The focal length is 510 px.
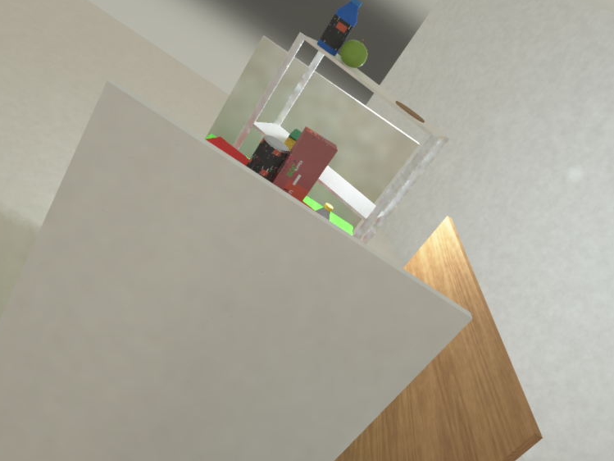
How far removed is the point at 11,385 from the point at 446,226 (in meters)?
1.566

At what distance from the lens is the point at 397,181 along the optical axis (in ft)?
4.258

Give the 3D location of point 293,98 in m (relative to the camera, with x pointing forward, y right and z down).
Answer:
(1.559, -0.040, -0.402)

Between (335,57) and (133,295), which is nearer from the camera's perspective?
(133,295)

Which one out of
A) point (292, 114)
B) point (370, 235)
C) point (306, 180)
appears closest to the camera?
point (306, 180)

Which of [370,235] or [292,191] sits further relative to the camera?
[370,235]

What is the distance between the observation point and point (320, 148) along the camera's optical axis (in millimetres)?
1243

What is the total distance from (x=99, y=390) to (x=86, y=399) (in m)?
0.041

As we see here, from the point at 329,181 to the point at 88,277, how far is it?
0.720 m

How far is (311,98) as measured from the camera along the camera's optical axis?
1.957 meters

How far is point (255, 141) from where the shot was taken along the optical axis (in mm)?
2046

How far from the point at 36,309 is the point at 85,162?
0.333m

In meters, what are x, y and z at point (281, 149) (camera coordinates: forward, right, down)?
(1.245, -0.062, -0.197)

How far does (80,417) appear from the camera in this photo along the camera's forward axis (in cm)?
107.6

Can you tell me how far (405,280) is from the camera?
0.868m

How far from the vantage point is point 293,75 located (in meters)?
1.931

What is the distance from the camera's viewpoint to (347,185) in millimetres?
1501
